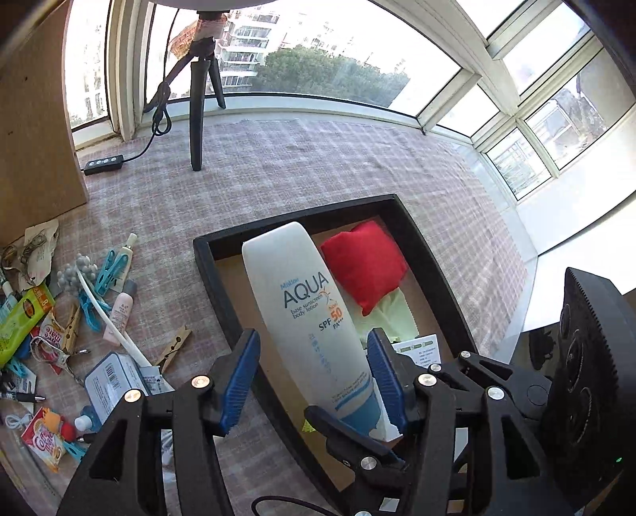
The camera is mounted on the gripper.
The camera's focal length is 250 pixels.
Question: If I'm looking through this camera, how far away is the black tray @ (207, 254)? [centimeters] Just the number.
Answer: 21.4

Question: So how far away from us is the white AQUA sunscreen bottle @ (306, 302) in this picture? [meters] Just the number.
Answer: 0.123

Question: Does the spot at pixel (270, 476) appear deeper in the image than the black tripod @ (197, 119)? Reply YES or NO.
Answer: NO

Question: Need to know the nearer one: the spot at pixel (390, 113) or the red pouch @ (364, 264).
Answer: red pouch @ (364, 264)

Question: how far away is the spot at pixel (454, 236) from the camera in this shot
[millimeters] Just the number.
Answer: 499

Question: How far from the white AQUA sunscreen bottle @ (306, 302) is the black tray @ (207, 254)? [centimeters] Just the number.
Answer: 13.7

